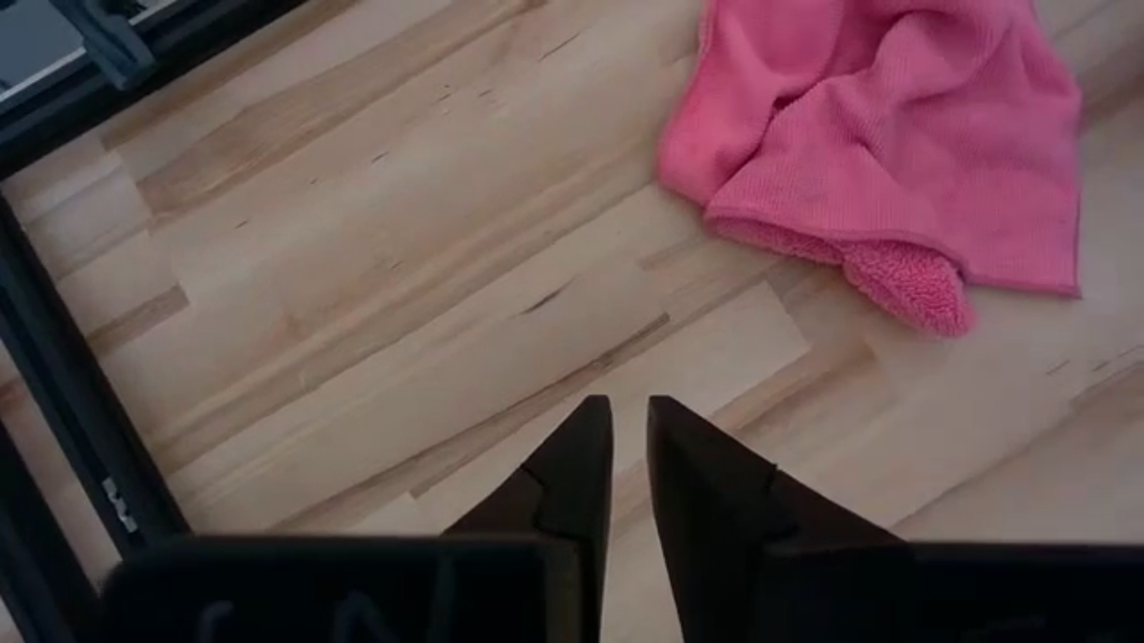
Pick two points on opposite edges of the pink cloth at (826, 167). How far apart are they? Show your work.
Actual size ≈ 20.9 cm
Edge pixels: (660, 167), (1076, 167)
Size in pixels = 1076 − 660 = 416 px
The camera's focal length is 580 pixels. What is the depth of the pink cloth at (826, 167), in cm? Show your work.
Distance from the camera = focal length × actual size ÷ size in pixels = 580 × 20.9 ÷ 416 = 29.1 cm
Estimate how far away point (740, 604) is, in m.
0.062
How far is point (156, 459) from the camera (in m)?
0.283
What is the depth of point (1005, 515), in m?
0.279
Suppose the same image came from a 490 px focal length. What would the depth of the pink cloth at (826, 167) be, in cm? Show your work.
Distance from the camera = focal length × actual size ÷ size in pixels = 490 × 20.9 ÷ 416 = 24.6 cm
